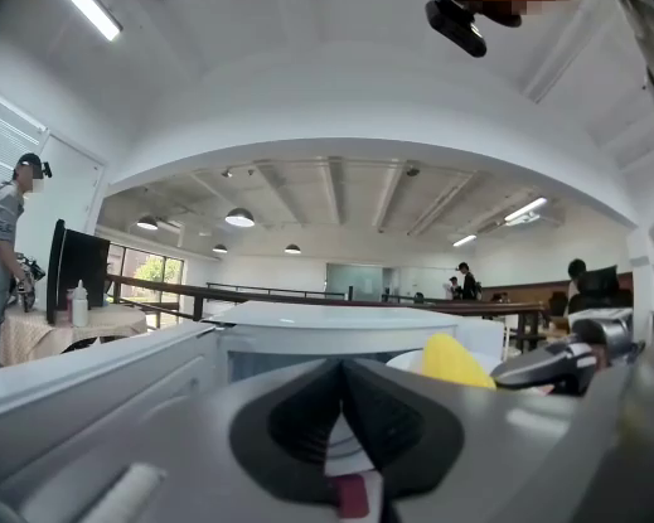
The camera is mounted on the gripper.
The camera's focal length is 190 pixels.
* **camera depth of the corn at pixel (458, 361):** 0.15 metres
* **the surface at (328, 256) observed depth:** 5.28 metres
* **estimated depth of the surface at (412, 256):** 5.04 metres
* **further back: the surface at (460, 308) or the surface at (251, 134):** the surface at (251, 134)
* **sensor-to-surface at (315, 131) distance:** 1.27 metres
